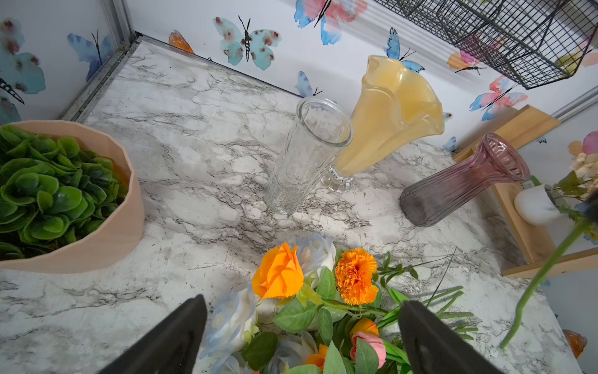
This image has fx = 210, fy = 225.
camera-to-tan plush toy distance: Can't see any tan plush toy.
the surface at (65, 90) depth value: 395 millimetres.
depth reading for the surface at (209, 284): 305 millimetres.
tan pot visible: YES.
